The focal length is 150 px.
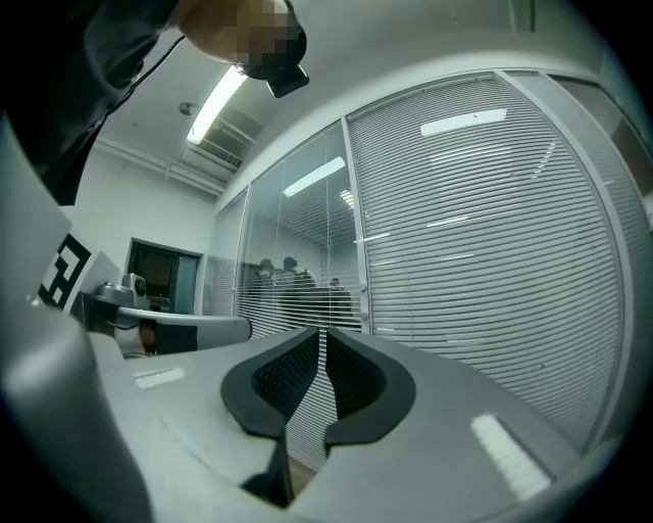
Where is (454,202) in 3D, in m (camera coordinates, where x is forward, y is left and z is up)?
(0.428, -0.440, 0.191)

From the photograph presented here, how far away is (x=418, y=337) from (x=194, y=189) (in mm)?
3173

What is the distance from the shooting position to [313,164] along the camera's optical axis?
0.89m

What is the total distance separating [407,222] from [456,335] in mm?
417

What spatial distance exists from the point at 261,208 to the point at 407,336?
48.84 inches

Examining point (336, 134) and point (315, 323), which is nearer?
point (315, 323)

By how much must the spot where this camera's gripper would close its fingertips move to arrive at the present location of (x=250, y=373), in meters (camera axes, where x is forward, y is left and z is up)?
(-0.056, 0.024, 0.006)

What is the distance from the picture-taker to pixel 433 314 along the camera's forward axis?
421 millimetres

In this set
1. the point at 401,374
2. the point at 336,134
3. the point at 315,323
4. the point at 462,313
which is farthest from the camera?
the point at 336,134

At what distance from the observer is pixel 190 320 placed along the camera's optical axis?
8.9 centimetres

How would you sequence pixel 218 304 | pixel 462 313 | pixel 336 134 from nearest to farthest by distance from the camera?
pixel 462 313
pixel 336 134
pixel 218 304

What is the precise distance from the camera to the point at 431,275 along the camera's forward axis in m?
0.45

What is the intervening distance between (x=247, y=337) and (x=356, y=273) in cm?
52.8

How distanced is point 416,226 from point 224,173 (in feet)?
8.71

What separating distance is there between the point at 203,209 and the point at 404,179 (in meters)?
2.76

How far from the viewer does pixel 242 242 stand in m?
1.21

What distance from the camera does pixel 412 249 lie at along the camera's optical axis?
1.635 ft

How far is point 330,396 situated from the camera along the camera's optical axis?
51.5cm

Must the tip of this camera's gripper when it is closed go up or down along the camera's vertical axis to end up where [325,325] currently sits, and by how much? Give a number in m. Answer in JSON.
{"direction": "down", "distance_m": 0.245}

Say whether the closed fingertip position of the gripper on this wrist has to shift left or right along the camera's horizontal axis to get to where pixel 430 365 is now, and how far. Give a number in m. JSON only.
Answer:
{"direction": "right", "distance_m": 0.052}

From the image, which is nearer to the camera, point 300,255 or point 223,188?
point 300,255

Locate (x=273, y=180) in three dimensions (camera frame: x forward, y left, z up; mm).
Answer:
(1134, 433, 628)

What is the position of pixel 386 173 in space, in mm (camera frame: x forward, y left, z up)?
(603, -257, 372)

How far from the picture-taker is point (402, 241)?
525 millimetres

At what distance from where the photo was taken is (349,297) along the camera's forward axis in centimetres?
61.3

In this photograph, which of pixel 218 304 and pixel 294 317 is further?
pixel 218 304

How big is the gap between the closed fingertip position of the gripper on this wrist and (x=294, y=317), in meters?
0.72
